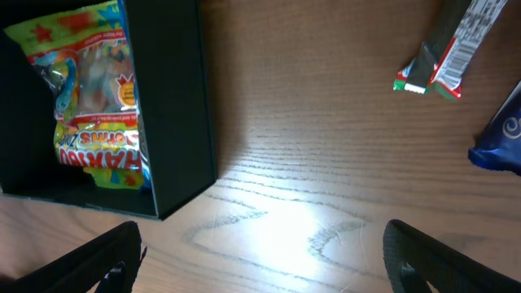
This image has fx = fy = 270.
Input: Is the box at pixel (38, 179) or the dark snack packet at pixel (435, 70) nearer my end effector?
Output: Closer one's the dark snack packet.
Input: The blue packet at pixel (494, 155), left of the hand or right of it?
Output: Should be right.
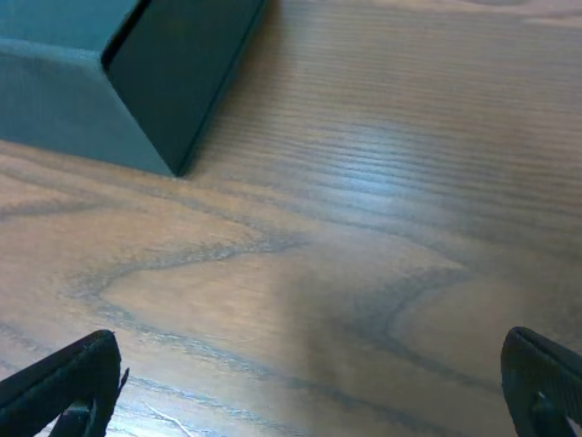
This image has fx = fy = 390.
Input: The box at pixel (85, 78), left of the hand or right of it?
Output: Should be left.
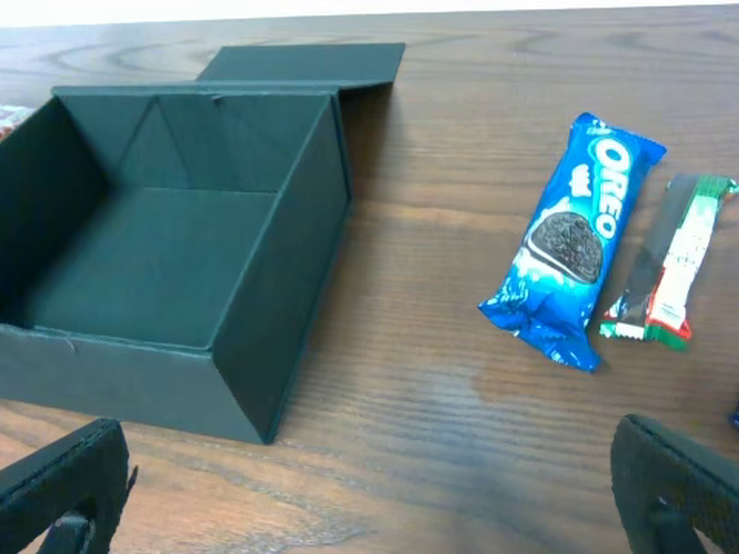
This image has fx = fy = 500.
Input: The box at pixel (100, 279), left of the hand or right of it?
Output: Should be left.
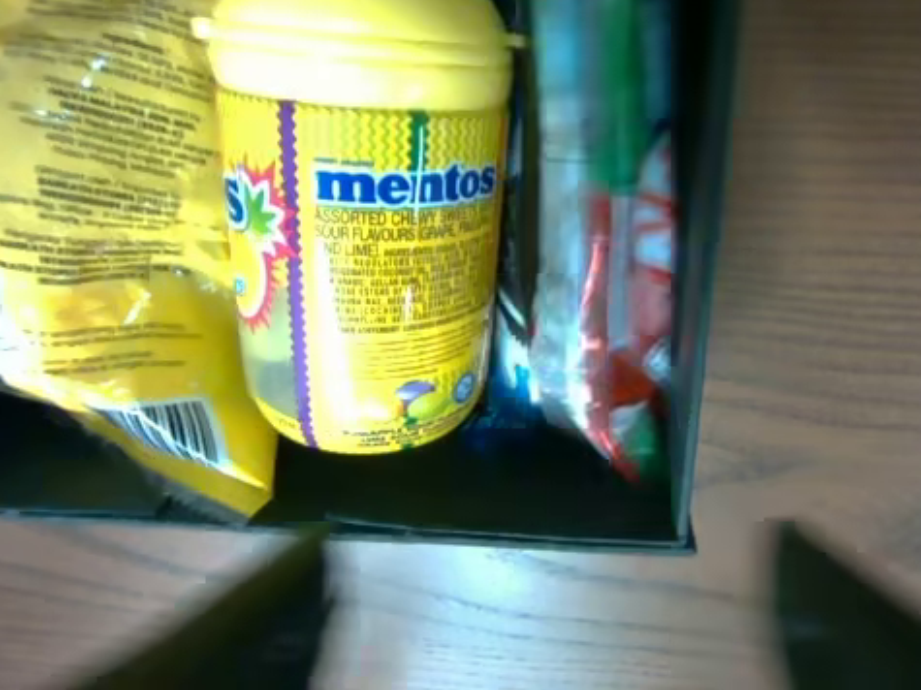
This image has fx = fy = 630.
Input: The box at pixel (14, 460), left of the hand or right of it?
Output: Should be left.
